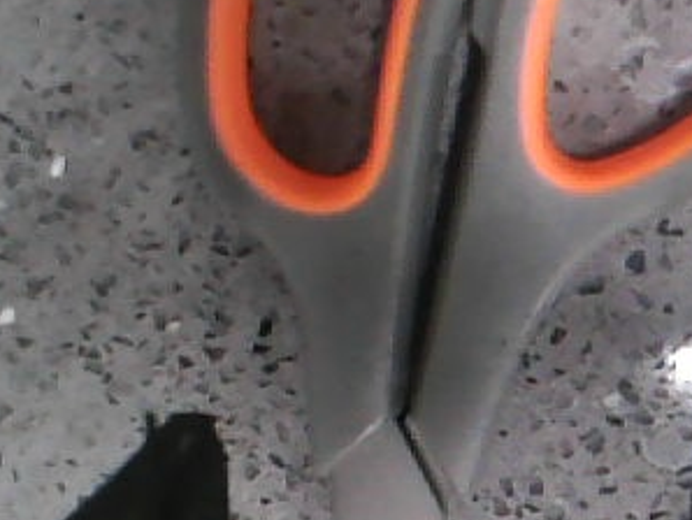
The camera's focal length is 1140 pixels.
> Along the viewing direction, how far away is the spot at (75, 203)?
163 mm
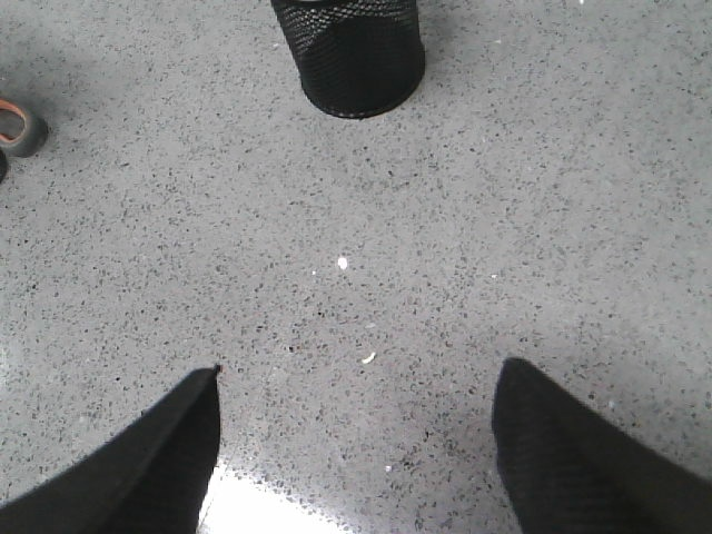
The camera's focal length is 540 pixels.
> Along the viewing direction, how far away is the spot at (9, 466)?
292 mm
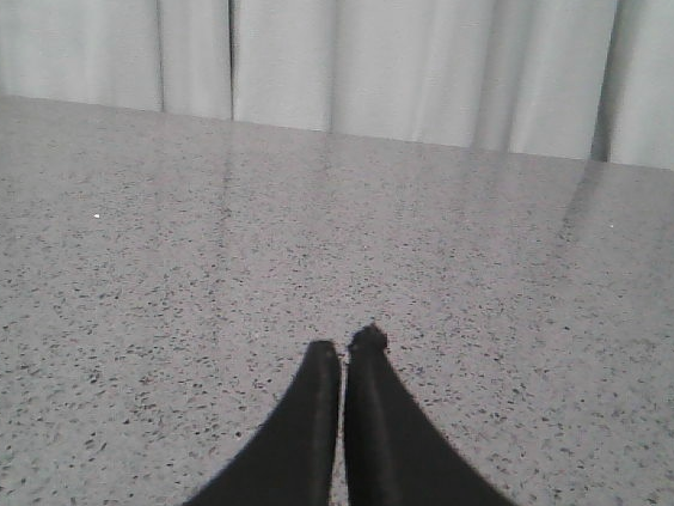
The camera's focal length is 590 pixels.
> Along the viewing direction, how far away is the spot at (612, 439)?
248 mm
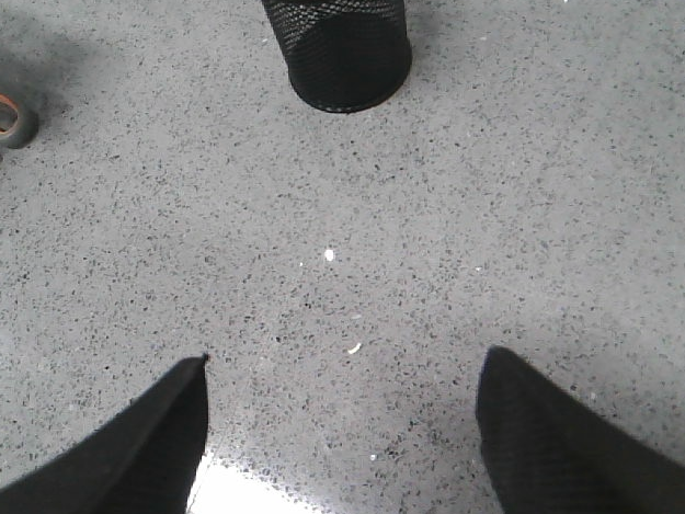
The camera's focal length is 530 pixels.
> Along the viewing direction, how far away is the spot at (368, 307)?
292 mm
